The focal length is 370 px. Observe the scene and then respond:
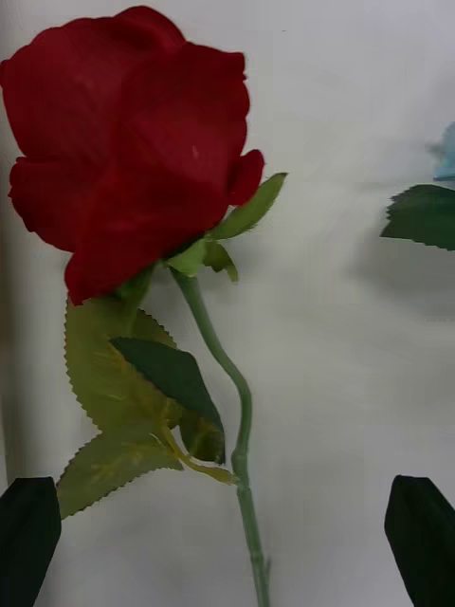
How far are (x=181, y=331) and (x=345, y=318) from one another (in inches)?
3.46

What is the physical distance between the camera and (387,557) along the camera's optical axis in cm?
21.3

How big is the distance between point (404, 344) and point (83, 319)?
0.17 meters

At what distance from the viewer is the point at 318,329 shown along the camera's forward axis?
19.2cm

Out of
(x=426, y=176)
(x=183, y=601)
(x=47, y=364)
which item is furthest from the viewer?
(x=426, y=176)

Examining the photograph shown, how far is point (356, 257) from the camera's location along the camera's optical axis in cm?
19.7

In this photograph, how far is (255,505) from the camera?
185 millimetres

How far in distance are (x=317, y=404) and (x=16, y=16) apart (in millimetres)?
216

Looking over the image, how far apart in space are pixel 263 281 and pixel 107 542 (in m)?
0.14

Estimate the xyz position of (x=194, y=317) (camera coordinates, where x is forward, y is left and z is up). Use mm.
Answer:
(172, 14, -6)

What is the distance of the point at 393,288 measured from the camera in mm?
206

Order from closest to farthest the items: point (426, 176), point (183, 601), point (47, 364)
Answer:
point (47, 364), point (183, 601), point (426, 176)

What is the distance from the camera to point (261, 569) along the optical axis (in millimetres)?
188

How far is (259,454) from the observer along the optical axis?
0.18 m

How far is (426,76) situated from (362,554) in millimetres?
272

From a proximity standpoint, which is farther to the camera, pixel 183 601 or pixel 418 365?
pixel 418 365

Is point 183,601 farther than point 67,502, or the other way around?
point 183,601

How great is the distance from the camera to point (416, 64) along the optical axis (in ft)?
0.67

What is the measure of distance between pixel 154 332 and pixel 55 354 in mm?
42

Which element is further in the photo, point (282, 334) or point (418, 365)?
point (418, 365)

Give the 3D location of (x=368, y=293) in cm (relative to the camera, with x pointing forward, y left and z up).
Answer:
(20.1, -7.7, 0.6)

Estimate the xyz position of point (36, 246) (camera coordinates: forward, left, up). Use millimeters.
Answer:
(149, 76, 23)

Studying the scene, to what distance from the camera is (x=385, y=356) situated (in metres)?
0.21
